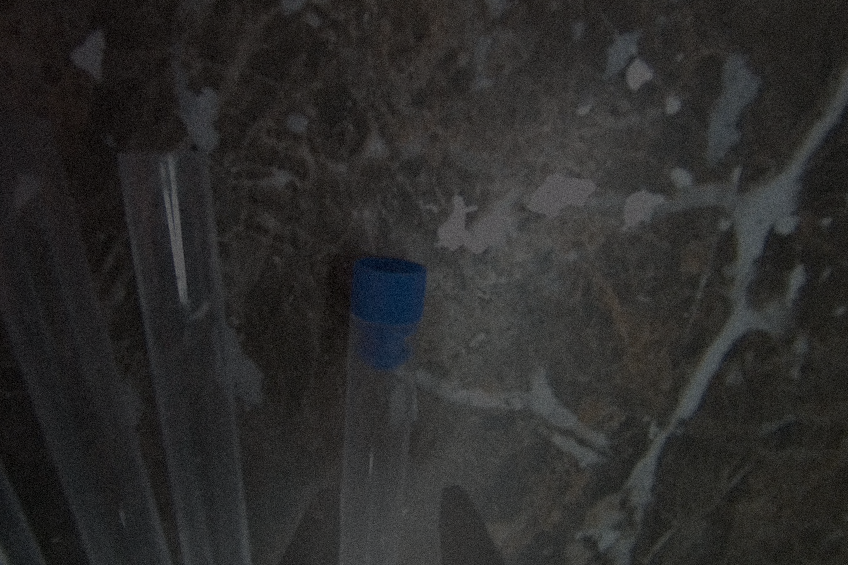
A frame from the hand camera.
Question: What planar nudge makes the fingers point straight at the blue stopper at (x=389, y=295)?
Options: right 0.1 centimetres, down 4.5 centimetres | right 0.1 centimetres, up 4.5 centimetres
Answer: right 0.1 centimetres, up 4.5 centimetres

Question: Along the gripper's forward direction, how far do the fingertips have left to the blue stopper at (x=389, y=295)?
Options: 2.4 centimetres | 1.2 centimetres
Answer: 1.2 centimetres

